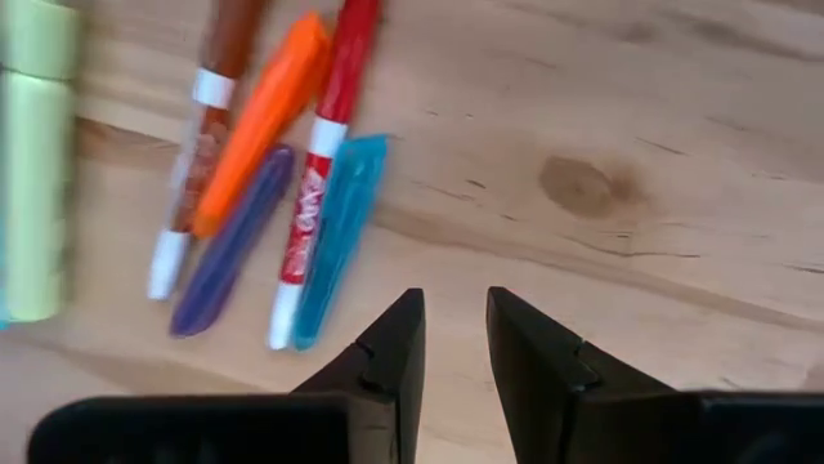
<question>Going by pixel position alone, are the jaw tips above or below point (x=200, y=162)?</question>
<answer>below</answer>
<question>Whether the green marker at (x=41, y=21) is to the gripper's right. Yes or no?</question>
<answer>no</answer>
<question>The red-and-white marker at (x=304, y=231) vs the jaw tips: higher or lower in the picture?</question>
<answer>higher</answer>
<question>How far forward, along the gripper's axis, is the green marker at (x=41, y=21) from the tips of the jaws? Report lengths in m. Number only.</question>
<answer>0.052</answer>
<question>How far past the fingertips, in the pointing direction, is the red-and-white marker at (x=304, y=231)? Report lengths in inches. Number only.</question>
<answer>1.7</answer>
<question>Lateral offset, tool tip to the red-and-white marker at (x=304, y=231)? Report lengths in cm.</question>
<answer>left 5.0</answer>
